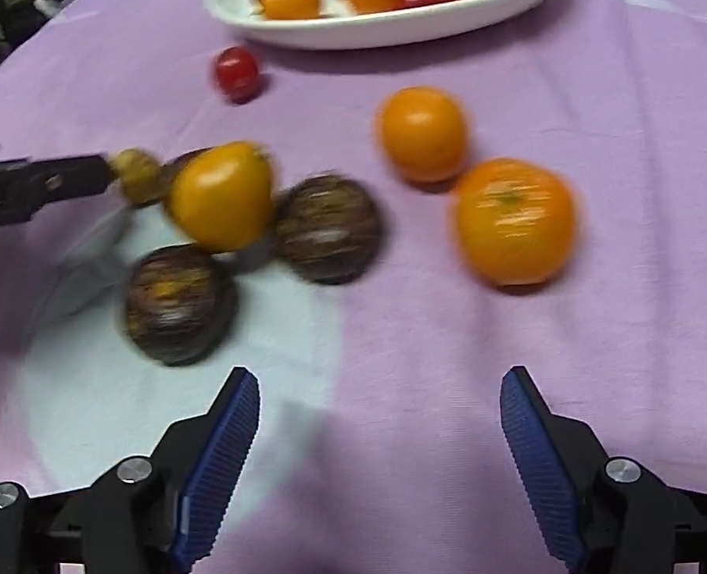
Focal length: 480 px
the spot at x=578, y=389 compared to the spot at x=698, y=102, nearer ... the spot at x=578, y=389
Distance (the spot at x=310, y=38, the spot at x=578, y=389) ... 8 inches
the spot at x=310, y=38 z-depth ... 9 inches
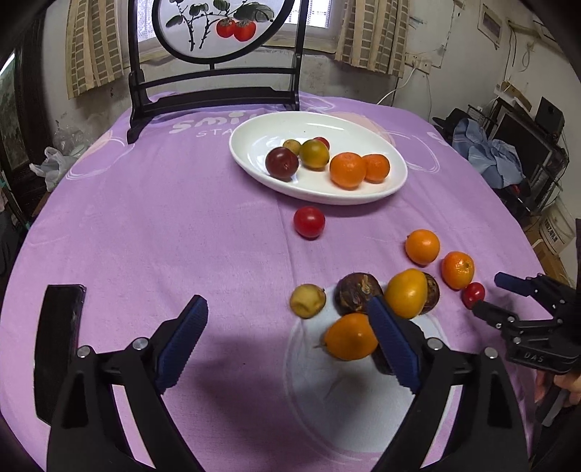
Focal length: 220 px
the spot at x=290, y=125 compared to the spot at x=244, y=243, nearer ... the spot at x=244, y=243
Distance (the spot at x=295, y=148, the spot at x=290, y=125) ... 4 inches
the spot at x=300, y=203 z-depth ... 10 inches
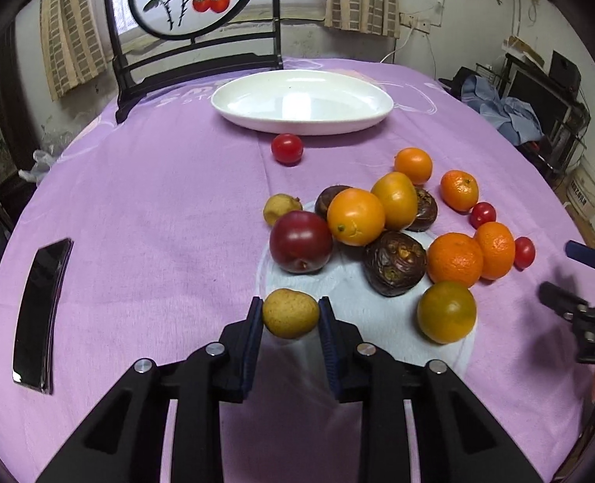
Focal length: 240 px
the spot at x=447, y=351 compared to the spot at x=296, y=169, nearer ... the spot at x=447, y=351
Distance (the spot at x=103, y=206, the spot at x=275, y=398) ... 10 inches
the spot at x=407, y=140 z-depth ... 11 inches
